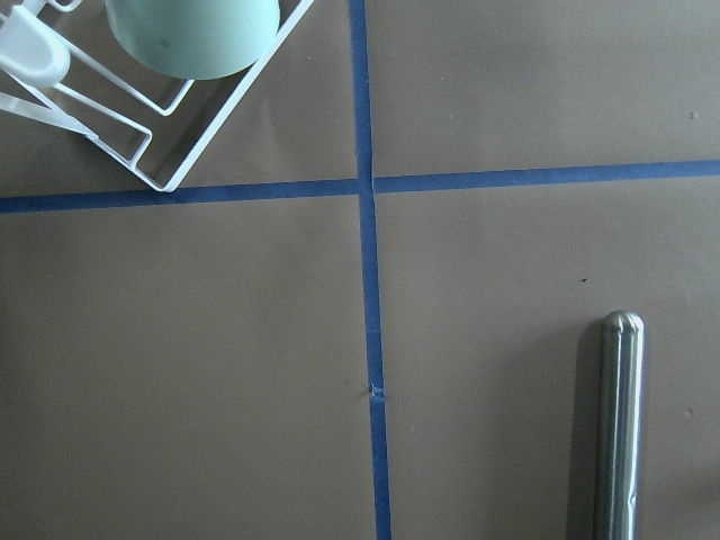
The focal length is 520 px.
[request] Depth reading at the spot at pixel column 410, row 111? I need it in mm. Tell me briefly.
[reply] I'd estimate 323 millimetres.
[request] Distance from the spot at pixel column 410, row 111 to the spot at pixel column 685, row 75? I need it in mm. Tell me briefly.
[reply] Best guess: 171 millimetres.
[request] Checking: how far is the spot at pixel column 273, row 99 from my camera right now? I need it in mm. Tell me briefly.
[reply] 322 millimetres or so.
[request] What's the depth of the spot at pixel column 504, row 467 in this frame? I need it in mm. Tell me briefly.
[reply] The depth is 346 millimetres.
